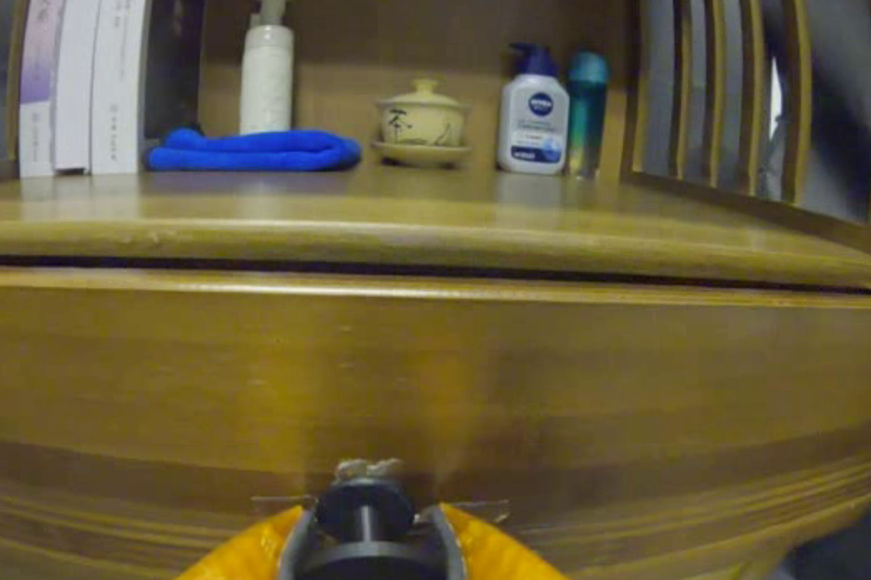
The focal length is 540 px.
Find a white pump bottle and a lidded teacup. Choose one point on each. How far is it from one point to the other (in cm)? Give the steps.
White pump bottle: at (268, 59), depth: about 39.9 cm
Lidded teacup: at (422, 122), depth: about 39.5 cm
Offset across the image: about 14.6 cm
Depth offset = 39.9 - 39.5 = 0.4 cm
Distance = sqrt(offset across the image^2 + depth offset^2) = sqrt(14.6^2 + 0.4^2) = 14.6 cm
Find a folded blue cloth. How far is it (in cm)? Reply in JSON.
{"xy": [255, 149], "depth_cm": 34.1}
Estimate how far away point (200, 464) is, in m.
0.145
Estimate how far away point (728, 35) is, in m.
0.292
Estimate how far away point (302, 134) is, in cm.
34.6
